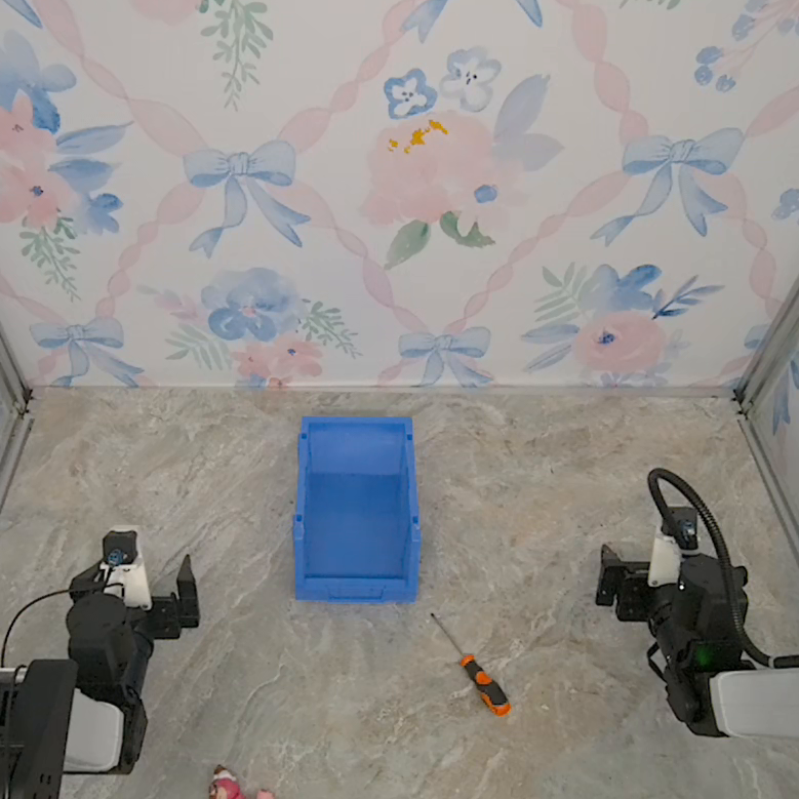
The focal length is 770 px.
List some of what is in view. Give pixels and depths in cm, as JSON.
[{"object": "orange black handled screwdriver", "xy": [478, 676], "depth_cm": 91.6}, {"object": "blue plastic storage bin", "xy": [356, 532], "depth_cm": 108.6}]
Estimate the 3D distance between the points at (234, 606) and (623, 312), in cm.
71.2
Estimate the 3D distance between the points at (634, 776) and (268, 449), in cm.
64.6
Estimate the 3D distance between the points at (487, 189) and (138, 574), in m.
0.65
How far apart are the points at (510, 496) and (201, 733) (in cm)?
53.1
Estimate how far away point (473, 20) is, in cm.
84.1
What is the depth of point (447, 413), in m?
1.20
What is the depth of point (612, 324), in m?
1.17
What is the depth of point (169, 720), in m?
0.89
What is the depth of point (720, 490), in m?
1.10
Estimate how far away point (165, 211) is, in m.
1.02
